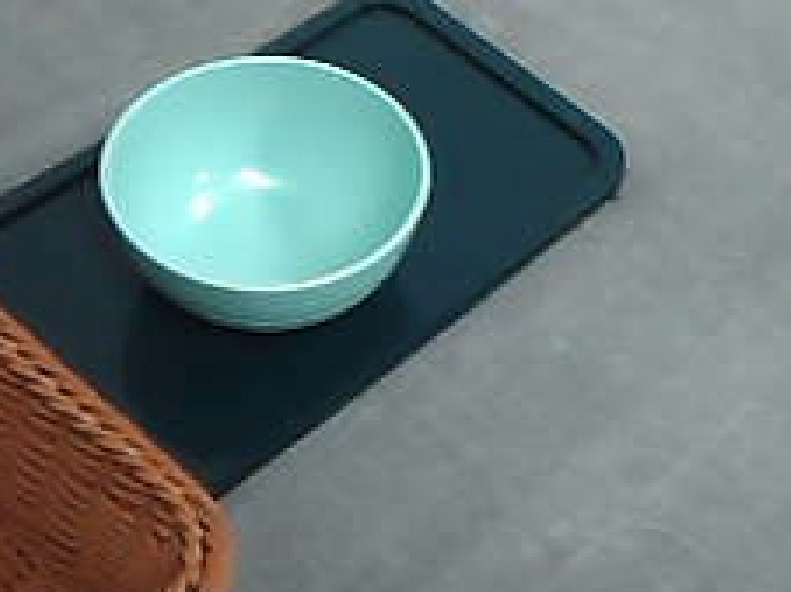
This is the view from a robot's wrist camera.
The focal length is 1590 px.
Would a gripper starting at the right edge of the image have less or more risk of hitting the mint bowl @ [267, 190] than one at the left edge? less
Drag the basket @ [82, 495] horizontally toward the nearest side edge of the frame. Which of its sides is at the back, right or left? right
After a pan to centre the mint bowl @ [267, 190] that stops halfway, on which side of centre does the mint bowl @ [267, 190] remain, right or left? left
